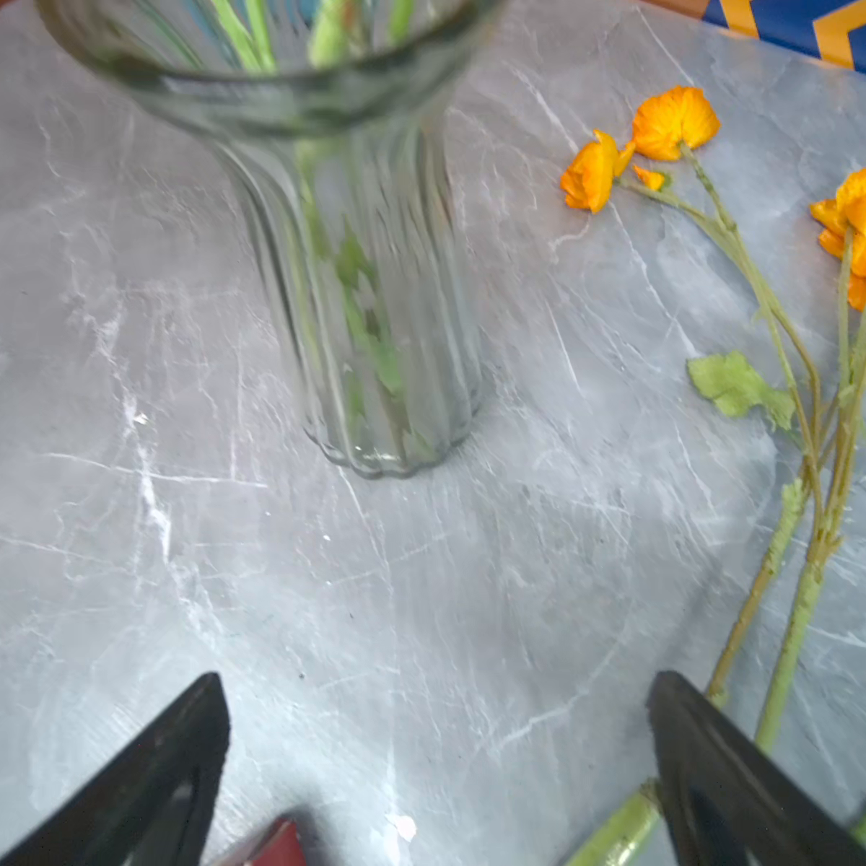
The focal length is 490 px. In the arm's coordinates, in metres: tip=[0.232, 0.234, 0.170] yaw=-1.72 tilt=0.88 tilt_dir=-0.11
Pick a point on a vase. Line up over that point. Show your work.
Vase: at (312, 94)
Spot straight below the gripper: (451, 666)
Offset right in the picture ~ -0.017 m
Offset up in the picture ~ 0.087 m
Picture right, in the arm's axes = (cos(yaw), sin(yaw)) = (cos(-1.72), sin(-1.72)) = (-0.149, -0.989)
Picture up, in the arm's axes = (-sin(yaw), cos(yaw)) = (0.989, -0.149)
Move = offset right * picture right + offset up * picture up = -0.017 * (-0.149, -0.989) + 0.087 * (0.989, -0.149) = (0.089, 0.004) m
Goal = tip + move = (0.232, 0.234) + (0.089, 0.004) = (0.321, 0.238) m
Length of the move = sqrt(0.089**2 + 0.004**2) = 0.089 m
Lined up already (within 0.02 m)? 0.089 >= 0.02, so no
